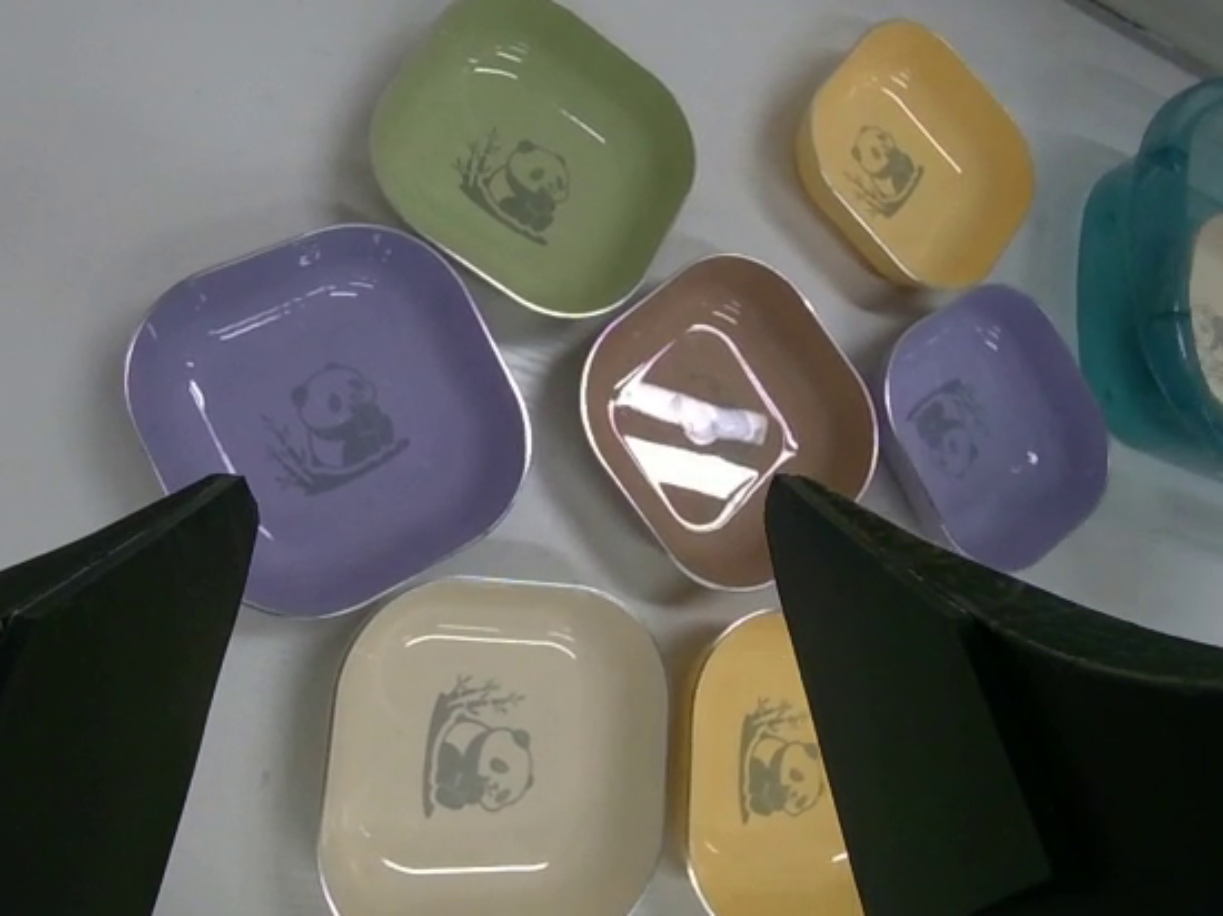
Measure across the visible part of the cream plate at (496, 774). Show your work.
Real span: about 15.2 cm
Edge pixels: (330, 750), (665, 750)
Apparent span = 665 - 330 = 335 px
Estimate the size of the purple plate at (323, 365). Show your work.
Real span: about 15.0 cm
Edge pixels: (249, 256), (410, 578)
Apparent span = sqrt((410 - 249)^2 + (578 - 256)^2) = 360 px
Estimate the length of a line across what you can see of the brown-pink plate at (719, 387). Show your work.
Real span: about 13.4 cm
Edge pixels: (629, 497), (834, 345)
Apparent span = sqrt((834 - 629)^2 + (497 - 345)^2) = 255 px
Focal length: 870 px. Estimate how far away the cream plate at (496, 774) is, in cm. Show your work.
Depth = focal length * real span / apparent span = 870 * 15.2 / 335 = 39.5 cm
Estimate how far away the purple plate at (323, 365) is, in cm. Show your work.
Depth = focal length * real span / apparent span = 870 * 15.0 / 360 = 36.2 cm
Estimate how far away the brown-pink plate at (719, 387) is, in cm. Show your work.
Depth = focal length * real span / apparent span = 870 * 13.4 / 255 = 45.7 cm
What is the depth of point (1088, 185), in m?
0.580
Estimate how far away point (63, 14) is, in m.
0.366
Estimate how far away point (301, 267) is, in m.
0.372
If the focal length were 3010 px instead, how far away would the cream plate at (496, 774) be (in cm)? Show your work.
Depth = focal length * real span / apparent span = 3010 * 15.2 / 335 = 136.6 cm
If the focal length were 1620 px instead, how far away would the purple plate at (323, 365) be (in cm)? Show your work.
Depth = focal length * real span / apparent span = 1620 * 15.0 / 360 = 67.5 cm
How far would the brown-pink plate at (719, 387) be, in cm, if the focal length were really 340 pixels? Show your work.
Depth = focal length * real span / apparent span = 340 * 13.4 / 255 = 17.9 cm
